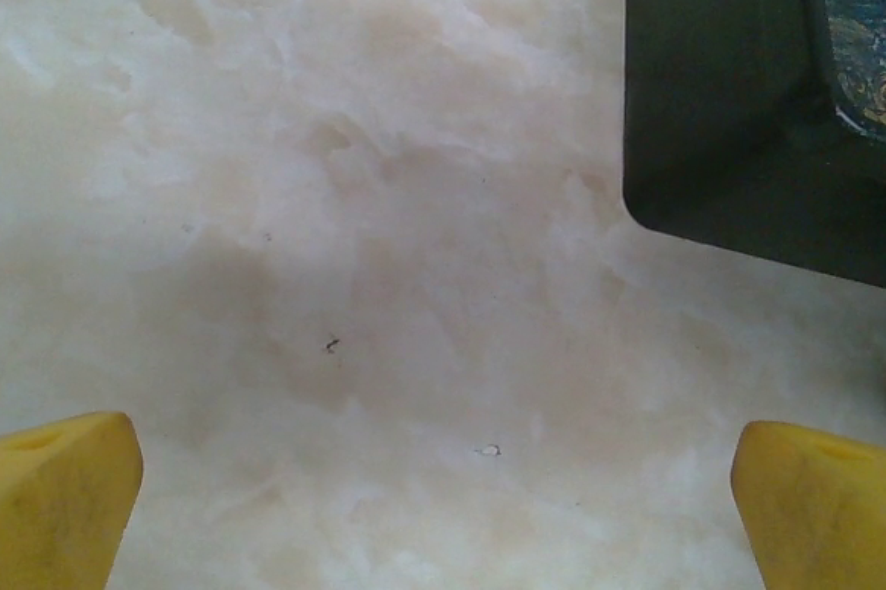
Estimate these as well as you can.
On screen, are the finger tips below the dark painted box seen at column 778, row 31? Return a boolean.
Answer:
true
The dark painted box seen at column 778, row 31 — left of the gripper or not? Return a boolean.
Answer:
false
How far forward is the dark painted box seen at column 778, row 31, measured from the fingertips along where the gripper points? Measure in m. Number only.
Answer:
0.099
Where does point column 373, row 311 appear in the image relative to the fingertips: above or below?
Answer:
above
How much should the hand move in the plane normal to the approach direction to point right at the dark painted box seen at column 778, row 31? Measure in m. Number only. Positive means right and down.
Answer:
0.092, -0.050
